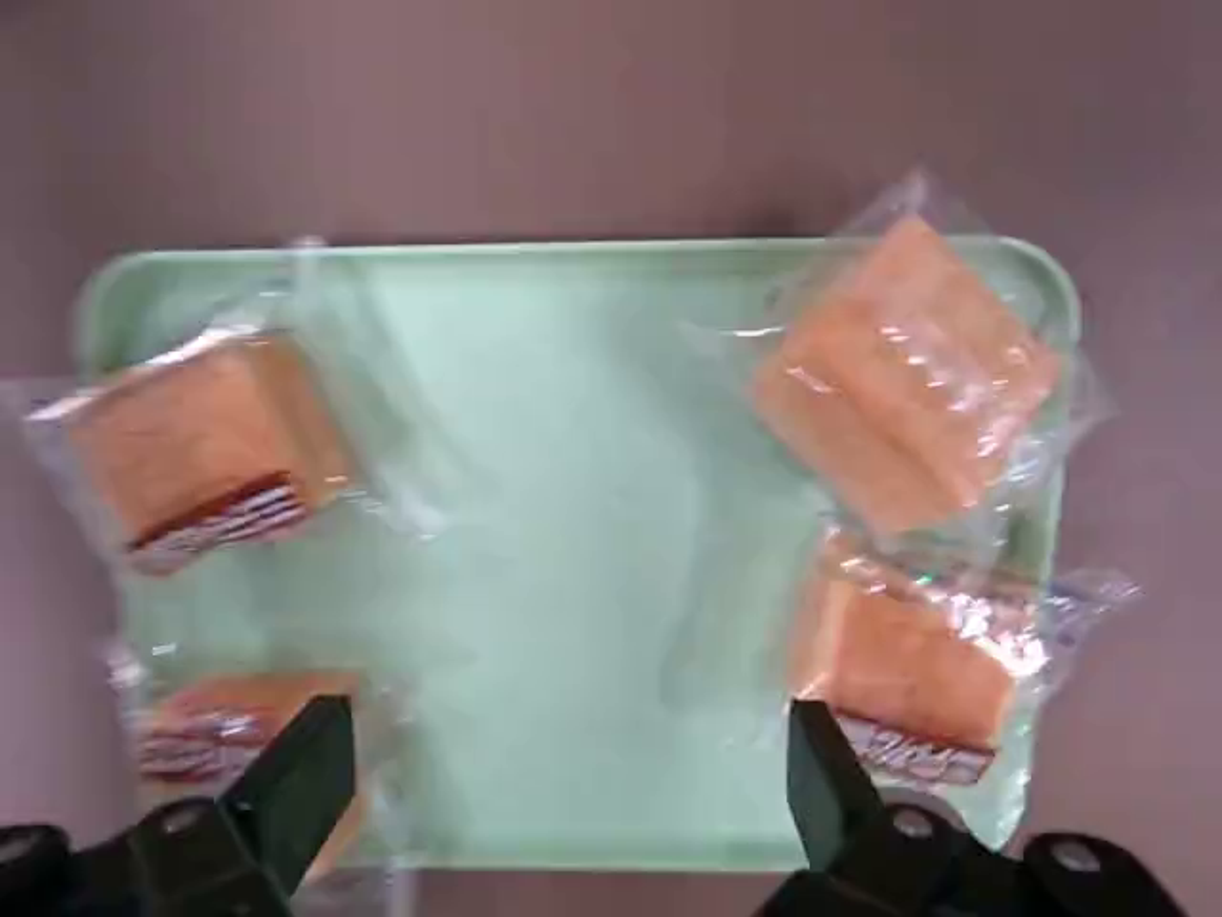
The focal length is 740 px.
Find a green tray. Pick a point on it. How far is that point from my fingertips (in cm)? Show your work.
Where the fingertips would meet: pixel (575, 709), depth ≈ 15.6 cm
Green tray: pixel (631, 501), depth ≈ 29.6 cm
Forward = object depth − fingertip depth = 29.6 − 15.6 = 14.0 cm
Right of the fingertips ≈ 1.5 cm
Down from the fingertips ≈ -3.8 cm
Total distance = √(forward² + right² + down²) = √(14.0² + 1.5² + (-3.8)²) = 14.6 cm
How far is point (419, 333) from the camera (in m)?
0.285
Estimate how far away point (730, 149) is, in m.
0.270
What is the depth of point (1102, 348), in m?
0.277
